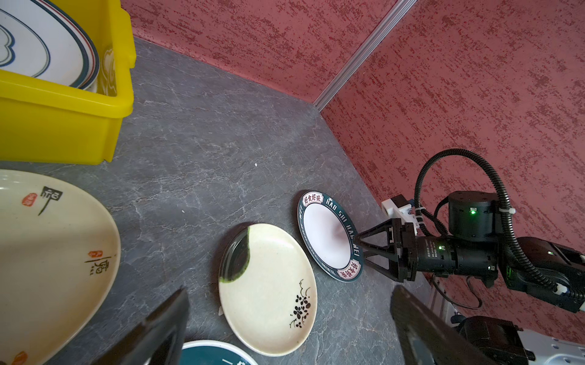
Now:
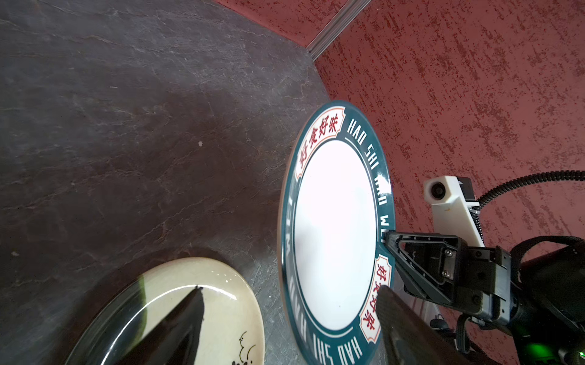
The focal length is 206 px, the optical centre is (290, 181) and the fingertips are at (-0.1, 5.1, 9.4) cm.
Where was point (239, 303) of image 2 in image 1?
[295, 251]
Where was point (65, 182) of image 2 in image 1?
[197, 180]
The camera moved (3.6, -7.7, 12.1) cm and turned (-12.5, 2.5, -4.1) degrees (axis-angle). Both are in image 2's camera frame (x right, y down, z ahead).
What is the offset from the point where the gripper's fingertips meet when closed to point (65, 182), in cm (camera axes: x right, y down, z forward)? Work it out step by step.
Same point in image 1: (197, 180)
Lens distortion: small
With the camera's turn undone = (197, 180) rotated by (12.5, -2.5, 4.1) degrees = (185, 126)
Shift in x = 185 - 65 = 120 px
Pixels from centre = 185 - 290 = -105 px
Depth = (focal length * move right - pixels from centre * move ahead) / shift = (206 * 3.6 - (-105) * 12.1) / 120 = (741.6 - (-1270.5)) / 120 = 2012.1 / 120 = 16.8 cm
Right of the camera = (x - centre x) * depth / focal length = (65 - 290) * 16.8 / 206 = -18.3 cm
Down from the camera = (y - centre y) * depth / focal length = (182 - 181) * 16.8 / 206 = 0.1 cm
From the fingertips = (right, down, depth) - fingertips = (-18.3, 0.1, 16.8) - (-0.1, 5.1, 9.4) = (-18.2, -5.0, 7.4) cm
Would closing now pinch that exact spot? no
